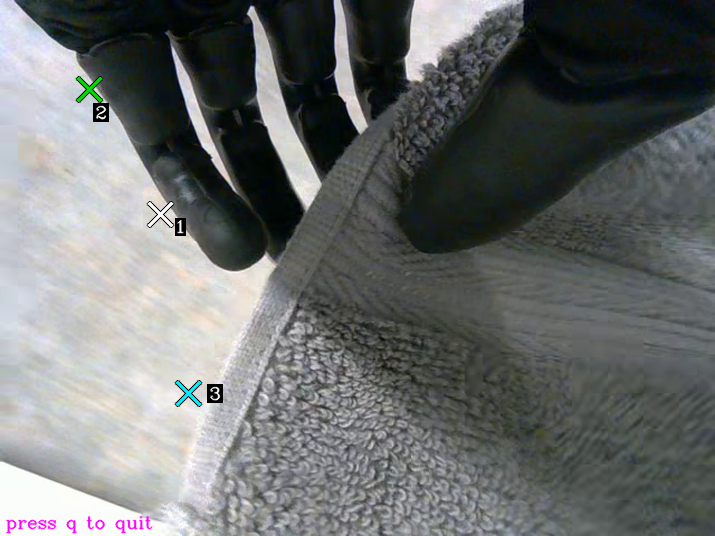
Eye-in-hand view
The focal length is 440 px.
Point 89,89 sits 0.500 m from the camera.
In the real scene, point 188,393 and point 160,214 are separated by 0.236 m, point to point.
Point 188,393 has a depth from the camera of 0.579 m.
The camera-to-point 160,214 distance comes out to 0.541 m.
